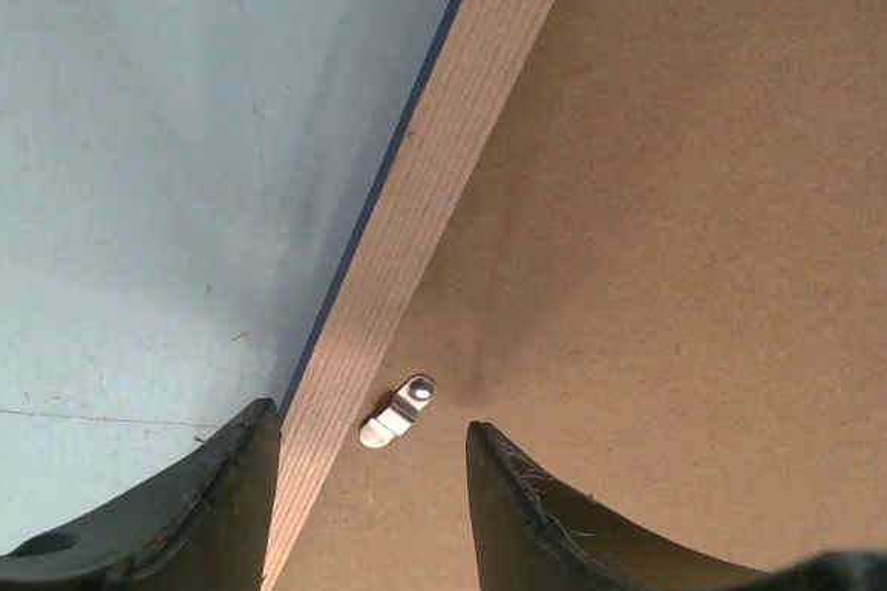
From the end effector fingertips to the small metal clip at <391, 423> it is 2 centimeters.
